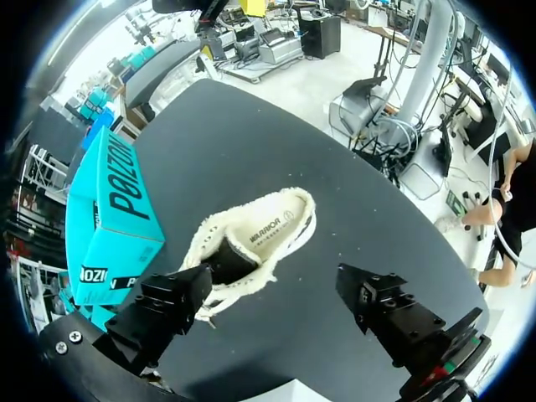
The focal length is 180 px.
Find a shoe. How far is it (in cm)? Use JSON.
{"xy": [263, 236], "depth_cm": 24.9}
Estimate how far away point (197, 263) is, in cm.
20.0
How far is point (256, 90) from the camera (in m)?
1.436
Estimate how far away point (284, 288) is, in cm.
24.3
